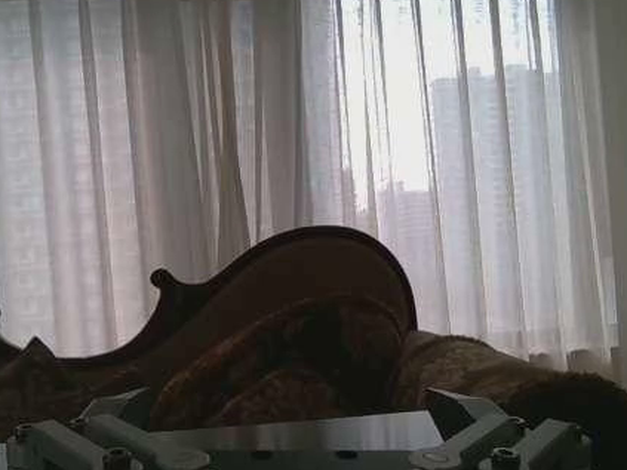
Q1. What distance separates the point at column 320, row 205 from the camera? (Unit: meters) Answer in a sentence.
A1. The depth is 2.49 m.

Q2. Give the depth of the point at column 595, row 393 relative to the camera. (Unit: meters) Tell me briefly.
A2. 1.04 m or so.

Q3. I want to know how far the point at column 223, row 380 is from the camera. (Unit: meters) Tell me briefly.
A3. Around 1.52 m.

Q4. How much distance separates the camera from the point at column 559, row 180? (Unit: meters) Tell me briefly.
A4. Estimated at 2.64 m.

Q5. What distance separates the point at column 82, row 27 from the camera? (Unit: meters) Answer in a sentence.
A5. I'd estimate 2.35 m.

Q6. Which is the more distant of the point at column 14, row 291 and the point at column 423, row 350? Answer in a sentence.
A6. The point at column 14, row 291 is further.

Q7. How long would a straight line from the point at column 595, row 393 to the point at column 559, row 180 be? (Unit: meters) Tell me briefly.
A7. Best guess: 1.78 m.

